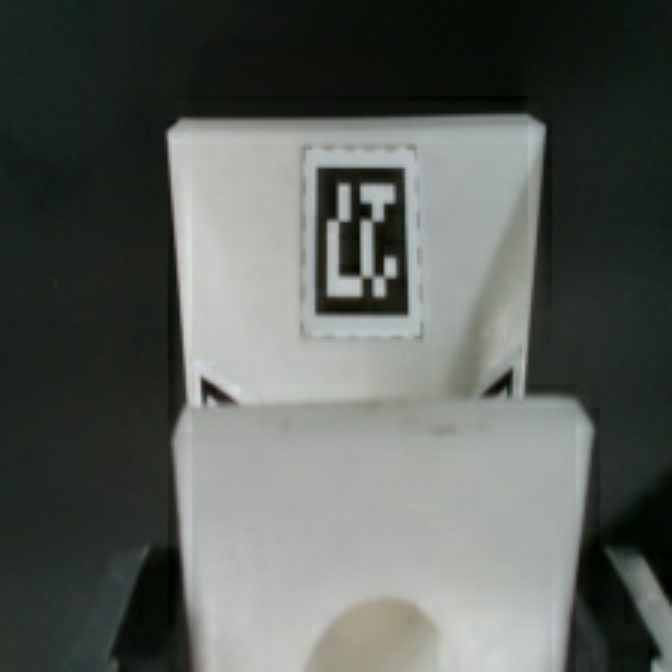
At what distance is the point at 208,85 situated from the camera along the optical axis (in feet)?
0.38

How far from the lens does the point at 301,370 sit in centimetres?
10.5

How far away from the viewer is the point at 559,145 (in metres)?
0.12

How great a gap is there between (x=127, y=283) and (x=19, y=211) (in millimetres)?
28

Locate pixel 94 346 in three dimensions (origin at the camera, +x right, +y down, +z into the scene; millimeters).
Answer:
(-66, 2, 128)

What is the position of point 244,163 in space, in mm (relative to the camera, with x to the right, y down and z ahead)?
(-21, -21, 105)

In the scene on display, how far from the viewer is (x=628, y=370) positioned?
13.4 cm

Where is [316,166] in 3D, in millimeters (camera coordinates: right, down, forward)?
(-5, -21, 106)

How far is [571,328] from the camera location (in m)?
0.13

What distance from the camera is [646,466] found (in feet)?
0.46

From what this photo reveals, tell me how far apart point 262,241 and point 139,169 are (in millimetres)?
38

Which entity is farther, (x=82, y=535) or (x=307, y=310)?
(x=82, y=535)

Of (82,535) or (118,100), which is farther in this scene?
(82,535)

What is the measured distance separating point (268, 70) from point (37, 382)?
0.08 m

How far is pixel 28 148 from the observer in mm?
117

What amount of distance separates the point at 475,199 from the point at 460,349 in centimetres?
2.0

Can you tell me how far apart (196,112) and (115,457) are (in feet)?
0.20

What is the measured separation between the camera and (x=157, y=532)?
14.0 cm

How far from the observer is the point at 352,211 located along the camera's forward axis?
0.349 ft

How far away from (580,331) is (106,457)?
0.13 metres
